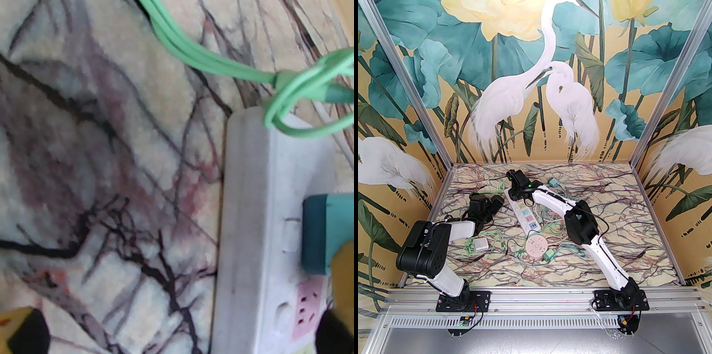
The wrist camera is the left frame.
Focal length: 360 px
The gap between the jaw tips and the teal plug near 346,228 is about 10.2 centimetres.
